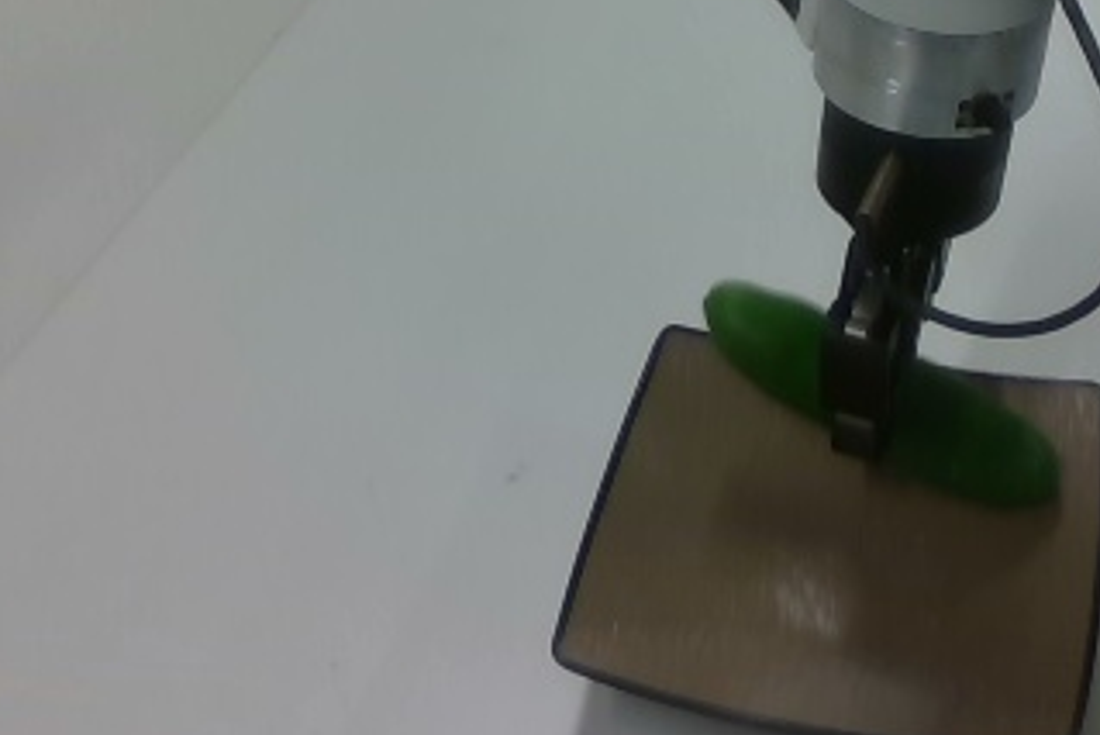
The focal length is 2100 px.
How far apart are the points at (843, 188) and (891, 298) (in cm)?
4.9
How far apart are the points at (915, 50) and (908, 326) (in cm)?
14.5
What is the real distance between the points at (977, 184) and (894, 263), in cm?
4.6
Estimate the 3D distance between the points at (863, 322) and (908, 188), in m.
0.057
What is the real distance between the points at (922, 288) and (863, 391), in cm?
4.8
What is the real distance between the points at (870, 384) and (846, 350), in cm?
2.2
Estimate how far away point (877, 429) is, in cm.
89.0
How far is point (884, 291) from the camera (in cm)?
83.5
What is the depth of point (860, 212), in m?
0.820
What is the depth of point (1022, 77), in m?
0.780
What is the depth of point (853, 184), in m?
0.817
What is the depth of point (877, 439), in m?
0.893
